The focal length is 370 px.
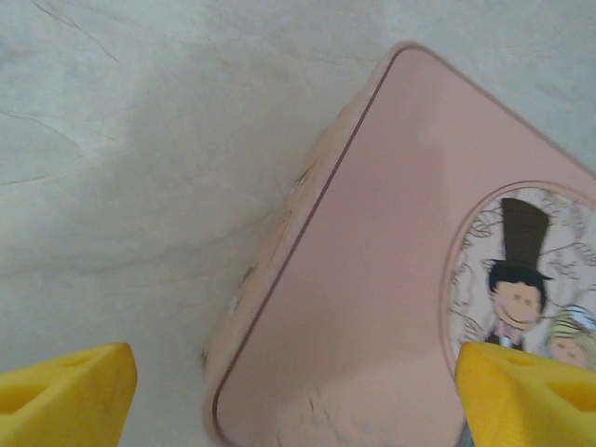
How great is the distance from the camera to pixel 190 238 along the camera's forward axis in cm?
20.2

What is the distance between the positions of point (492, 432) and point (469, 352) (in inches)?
0.67

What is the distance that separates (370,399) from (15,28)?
0.819 ft

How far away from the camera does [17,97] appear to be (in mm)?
188

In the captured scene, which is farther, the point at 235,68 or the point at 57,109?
the point at 235,68

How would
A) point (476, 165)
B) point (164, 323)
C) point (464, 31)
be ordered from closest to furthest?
point (476, 165) → point (164, 323) → point (464, 31)

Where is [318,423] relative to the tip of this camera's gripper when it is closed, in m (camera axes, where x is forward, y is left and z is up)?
(0.029, -0.008, -0.032)

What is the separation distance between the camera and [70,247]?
185mm

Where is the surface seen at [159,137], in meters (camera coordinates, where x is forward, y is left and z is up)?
(0.205, 0.075, 0.049)

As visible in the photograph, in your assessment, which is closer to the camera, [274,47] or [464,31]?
[274,47]

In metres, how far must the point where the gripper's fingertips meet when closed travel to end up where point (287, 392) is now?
0.034

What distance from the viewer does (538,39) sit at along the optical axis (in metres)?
0.301

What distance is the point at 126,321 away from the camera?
0.187m

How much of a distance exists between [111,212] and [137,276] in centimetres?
3.6

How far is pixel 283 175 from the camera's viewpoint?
22.2 centimetres

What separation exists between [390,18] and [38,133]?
0.238 metres

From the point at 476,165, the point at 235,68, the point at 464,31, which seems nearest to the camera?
the point at 476,165

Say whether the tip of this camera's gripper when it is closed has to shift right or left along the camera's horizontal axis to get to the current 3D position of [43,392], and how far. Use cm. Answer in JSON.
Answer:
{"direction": "left", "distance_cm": 4.7}

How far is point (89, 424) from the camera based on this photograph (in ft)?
0.240

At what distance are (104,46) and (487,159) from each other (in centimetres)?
20.9

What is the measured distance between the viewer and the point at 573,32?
0.315m

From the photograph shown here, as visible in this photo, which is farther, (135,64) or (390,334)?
(135,64)

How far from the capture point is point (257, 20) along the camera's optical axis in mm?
232

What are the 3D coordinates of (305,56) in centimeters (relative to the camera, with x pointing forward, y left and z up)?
(23.8, -0.9, 11.0)

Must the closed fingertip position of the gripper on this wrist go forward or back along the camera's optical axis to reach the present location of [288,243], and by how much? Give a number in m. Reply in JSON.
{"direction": "forward", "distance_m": 0.036}

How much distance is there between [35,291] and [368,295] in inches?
6.32

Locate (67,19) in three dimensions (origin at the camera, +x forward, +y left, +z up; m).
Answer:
(0.201, 0.125, 0.114)
